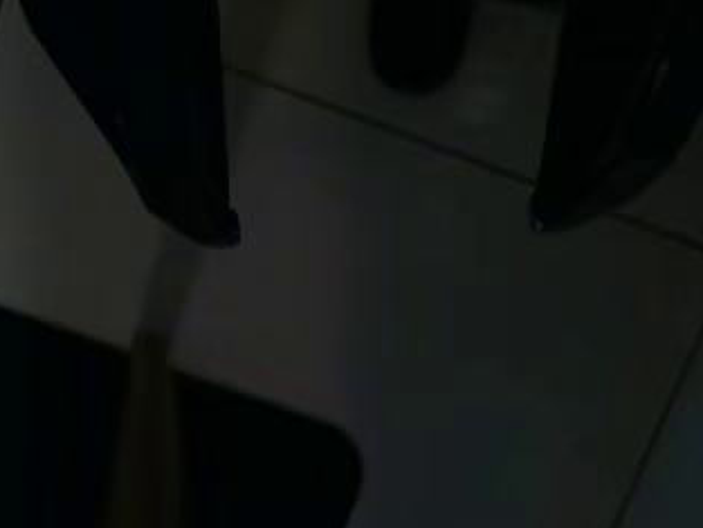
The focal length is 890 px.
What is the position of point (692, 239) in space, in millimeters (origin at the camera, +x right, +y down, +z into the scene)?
(264, -18, 701)

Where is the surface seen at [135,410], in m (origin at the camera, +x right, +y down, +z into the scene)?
(-0.138, 0.094, 0.559)

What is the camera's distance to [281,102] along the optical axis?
0.678 metres

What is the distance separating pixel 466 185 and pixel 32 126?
0.335 meters

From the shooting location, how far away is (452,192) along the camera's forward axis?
2.257 feet

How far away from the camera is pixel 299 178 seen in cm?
68.5

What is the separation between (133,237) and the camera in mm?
690

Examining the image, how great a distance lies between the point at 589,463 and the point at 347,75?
366 millimetres

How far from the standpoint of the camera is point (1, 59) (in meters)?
0.673

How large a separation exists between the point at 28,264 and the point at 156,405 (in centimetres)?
19.8

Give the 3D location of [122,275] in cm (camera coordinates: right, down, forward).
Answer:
(-18.0, 0.9, 69.3)

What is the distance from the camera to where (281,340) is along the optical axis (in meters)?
0.700

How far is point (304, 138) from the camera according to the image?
681mm

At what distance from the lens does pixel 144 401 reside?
57.7 centimetres

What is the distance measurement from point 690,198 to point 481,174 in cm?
16.3

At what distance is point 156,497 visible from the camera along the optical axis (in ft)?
1.475

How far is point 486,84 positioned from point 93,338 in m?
0.361

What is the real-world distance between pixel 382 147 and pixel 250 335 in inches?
7.03
